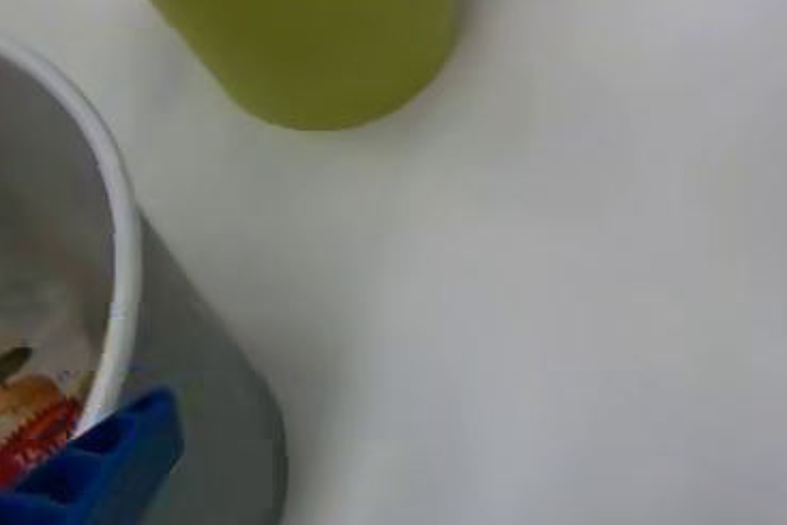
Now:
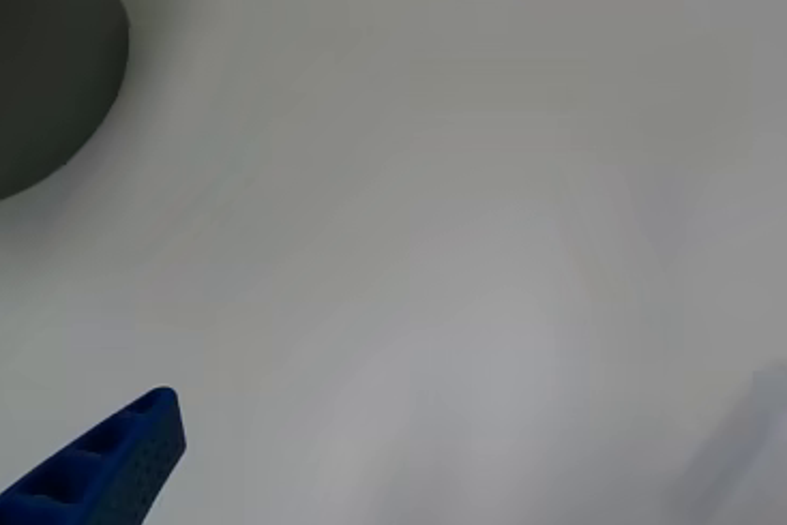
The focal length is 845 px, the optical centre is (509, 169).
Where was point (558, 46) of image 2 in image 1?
[749, 458]
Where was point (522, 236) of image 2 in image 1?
out of view
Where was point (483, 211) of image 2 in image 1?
out of view
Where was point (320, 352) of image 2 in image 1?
out of view
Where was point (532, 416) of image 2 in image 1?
out of view
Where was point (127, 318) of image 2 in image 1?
out of view
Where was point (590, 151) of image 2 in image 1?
out of view
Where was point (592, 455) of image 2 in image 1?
out of view
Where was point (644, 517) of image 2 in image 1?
out of view
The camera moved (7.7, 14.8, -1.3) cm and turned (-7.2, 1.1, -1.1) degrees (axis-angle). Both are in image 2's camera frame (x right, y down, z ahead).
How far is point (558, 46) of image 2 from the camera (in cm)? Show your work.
In image 1: (749, 458)
Lens distortion: small
Without the rotation = (749, 458) rotated by (7.2, -1.1, 1.1) degrees = (719, 347)
Parallax in y = 347 - 46 = 301 px
Pixels from centre = 347 - 169 = 178 px
Depth = (focal length · move down - pixels from centre · move ahead) / parallax = (845 · 14.8 - 178 · (-1.3)) / 301 = (12506 - (-231.4)) / 301 = 12737.4 / 301 = 42.3 cm
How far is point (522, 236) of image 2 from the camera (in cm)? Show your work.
In image 1: out of view, so can't triangulate
Depth ≈ 38.6 cm
